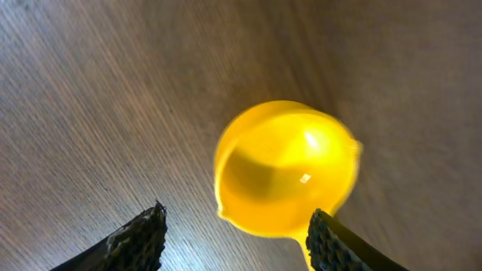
(1) What's the left-right and up-down distance between where the gripper is pointing and the yellow scoop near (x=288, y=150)? Report lengths in cm. Leave out the unit. Positive means right and up.
Solution: [2.6, 0.7]
(2) How much farther forward along the tool axis is the yellow scoop than the fingertips? Report lengths in cm. Leave out the unit.
Solution: 4.5
